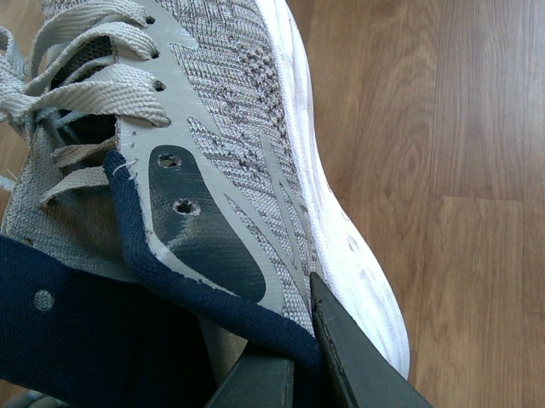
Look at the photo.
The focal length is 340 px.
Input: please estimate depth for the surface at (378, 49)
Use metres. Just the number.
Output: 0.55
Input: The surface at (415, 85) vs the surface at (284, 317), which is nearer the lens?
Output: surface at (284, 317)
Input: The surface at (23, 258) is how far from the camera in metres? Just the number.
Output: 0.10
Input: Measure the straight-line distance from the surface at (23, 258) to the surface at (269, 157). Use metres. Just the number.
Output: 0.08
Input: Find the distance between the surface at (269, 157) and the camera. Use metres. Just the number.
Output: 0.10
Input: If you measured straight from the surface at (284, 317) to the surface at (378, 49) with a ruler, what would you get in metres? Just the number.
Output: 0.58
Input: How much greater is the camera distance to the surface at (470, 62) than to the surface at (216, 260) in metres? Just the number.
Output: 0.43
